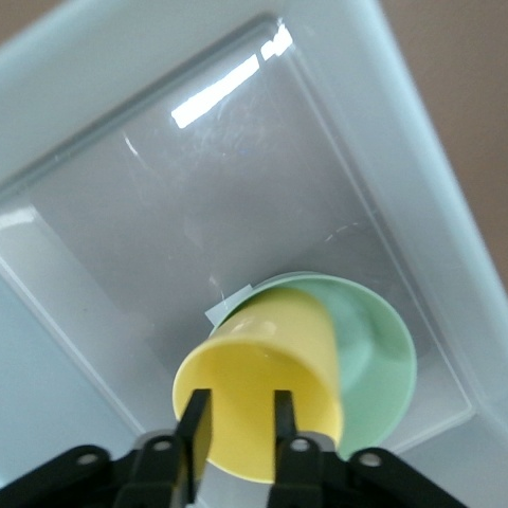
how much do we shift the wrist sideways to center the fingers on the cup at (265, 365)
-> right 0.8 centimetres
How far are you from the bowl at (383, 365)? Measure from the fingertips.
A) 18.5 centimetres B) 12.1 centimetres
-> B)
Would the hand remain short of the cup at (265, 365) following a 13 centimetres forward move along its axis?
A) No B) Yes
-> A)
